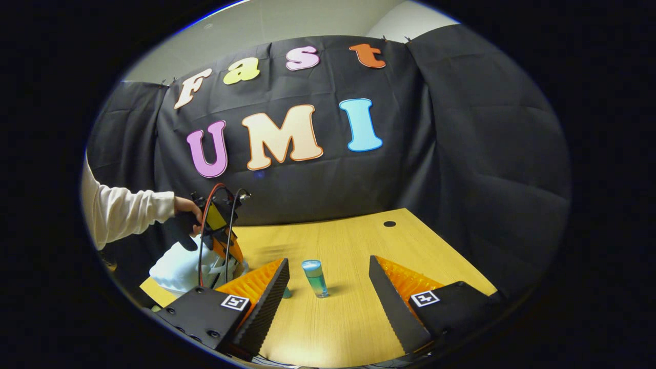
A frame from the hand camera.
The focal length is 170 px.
is pixel [412, 164] more distant from the lens than pixel [304, 295]
Yes or no?
Answer:
Yes
is pixel [279, 270] more distant from the lens than pixel [207, 117]
Yes or no?
Answer:
No
what is distance of pixel [390, 132] to the camera
Answer:
0.706 m
